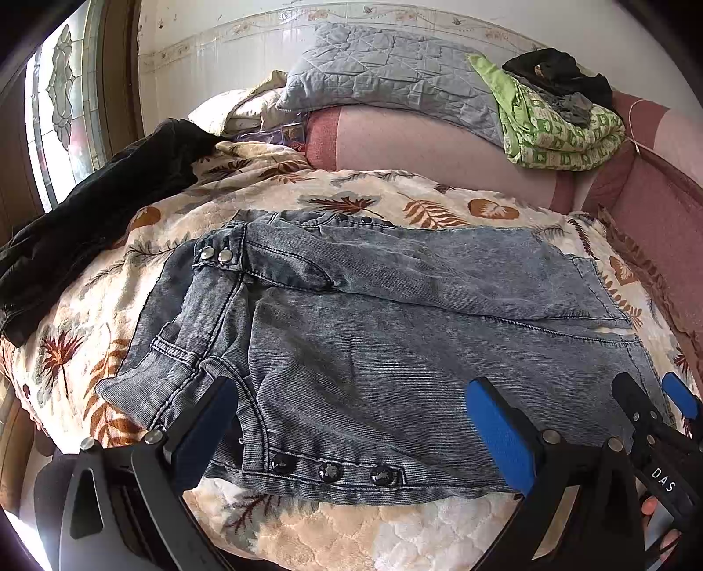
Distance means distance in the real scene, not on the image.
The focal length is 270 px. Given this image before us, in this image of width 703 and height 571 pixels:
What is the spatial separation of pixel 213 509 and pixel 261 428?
0.255ft

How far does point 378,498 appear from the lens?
0.437 ft

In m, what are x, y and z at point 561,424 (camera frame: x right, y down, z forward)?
(0.177, 0.103, 0.158)

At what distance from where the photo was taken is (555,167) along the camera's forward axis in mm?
474

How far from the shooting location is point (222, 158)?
0.612m

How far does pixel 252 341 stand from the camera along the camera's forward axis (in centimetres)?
19.0

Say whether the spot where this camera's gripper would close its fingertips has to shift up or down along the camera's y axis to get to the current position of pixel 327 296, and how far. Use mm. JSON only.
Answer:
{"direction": "up", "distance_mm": 40}

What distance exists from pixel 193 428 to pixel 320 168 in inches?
27.23

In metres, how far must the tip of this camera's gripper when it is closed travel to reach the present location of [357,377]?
0.067

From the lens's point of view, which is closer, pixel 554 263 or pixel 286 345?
pixel 286 345

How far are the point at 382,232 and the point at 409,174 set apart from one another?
1.074ft

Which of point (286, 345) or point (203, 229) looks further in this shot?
point (203, 229)

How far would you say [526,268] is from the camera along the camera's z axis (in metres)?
0.304

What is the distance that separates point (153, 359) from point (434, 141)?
696mm

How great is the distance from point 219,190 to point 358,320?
415 mm

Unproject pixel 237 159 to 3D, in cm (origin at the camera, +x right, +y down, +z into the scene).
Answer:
(-30.0, -38.0, 59.9)

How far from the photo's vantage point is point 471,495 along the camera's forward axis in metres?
0.129

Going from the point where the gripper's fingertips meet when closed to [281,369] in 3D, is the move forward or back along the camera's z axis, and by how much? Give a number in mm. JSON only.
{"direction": "forward", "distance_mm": 42}

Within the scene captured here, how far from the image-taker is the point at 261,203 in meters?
0.441

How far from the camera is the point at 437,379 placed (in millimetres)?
191

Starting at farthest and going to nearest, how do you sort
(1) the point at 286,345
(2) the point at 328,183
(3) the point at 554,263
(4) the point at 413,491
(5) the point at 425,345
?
(2) the point at 328,183 → (3) the point at 554,263 → (5) the point at 425,345 → (1) the point at 286,345 → (4) the point at 413,491

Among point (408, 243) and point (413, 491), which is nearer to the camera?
point (413, 491)

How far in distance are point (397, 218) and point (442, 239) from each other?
90 millimetres

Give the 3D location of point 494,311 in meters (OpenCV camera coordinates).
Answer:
(0.147, 0.010, 0.248)

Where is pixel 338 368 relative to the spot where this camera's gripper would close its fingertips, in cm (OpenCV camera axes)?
(-0.9, 1.5, 6.7)

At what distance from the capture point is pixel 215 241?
0.843ft

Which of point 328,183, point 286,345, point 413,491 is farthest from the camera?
point 328,183
